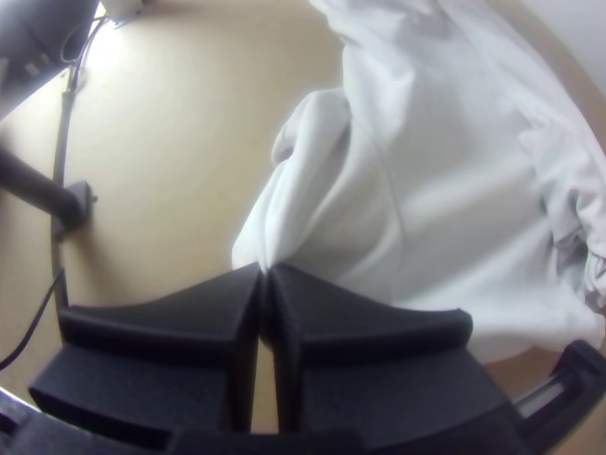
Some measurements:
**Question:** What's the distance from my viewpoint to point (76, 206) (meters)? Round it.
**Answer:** Approx. 0.20 meters.

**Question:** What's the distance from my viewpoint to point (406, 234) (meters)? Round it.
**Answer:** Approx. 0.18 meters.

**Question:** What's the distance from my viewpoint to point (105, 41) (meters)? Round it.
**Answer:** Approx. 0.27 meters.

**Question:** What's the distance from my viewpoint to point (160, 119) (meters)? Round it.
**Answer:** Approx. 0.22 meters.

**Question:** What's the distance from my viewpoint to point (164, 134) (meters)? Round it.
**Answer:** Approx. 0.22 meters.

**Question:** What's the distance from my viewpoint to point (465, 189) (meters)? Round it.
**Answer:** Approx. 0.18 meters.

